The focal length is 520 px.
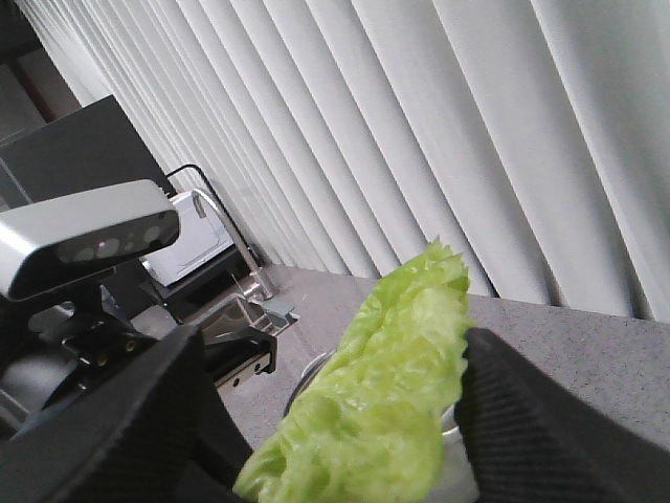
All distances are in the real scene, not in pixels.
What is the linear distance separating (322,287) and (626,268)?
0.831 meters

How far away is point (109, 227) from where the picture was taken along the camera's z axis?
202mm

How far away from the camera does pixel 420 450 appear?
0.098 metres

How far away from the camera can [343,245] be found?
1.289m

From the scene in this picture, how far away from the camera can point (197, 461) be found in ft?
0.604

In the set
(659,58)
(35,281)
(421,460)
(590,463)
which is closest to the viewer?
(590,463)

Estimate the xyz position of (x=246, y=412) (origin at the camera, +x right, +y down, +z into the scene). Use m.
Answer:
(-0.168, 0.341, 1.005)

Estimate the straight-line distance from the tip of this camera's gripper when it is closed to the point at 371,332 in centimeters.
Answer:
1.4

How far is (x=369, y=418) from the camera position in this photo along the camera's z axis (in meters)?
0.105

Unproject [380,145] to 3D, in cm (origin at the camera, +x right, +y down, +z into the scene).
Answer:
(8.1, -15.7, 90.0)

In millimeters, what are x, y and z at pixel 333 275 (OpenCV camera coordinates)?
(-2, 110, 1435)

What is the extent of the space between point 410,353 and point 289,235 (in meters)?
1.389

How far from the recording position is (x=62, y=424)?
0.076 m

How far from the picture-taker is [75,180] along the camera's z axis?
6.148 feet

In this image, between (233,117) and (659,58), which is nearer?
(659,58)

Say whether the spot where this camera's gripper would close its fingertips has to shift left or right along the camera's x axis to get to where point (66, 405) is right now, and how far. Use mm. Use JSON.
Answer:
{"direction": "left", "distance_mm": 99}

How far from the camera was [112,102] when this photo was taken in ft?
6.497

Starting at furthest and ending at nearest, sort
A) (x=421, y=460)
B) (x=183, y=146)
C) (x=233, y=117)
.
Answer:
(x=183, y=146)
(x=233, y=117)
(x=421, y=460)

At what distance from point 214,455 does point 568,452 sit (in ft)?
0.477

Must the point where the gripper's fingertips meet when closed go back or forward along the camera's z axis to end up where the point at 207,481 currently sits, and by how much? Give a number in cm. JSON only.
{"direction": "forward", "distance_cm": 5.1}

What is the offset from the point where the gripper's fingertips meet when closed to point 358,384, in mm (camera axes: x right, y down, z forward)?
(5, 2, -7)

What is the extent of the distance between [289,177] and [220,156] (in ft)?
1.111

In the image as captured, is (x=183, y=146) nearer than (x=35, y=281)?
No

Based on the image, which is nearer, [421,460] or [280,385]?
[421,460]

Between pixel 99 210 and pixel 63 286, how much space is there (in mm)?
36

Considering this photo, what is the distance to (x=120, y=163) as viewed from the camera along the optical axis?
1.965 metres

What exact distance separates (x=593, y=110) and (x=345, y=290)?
82.7cm
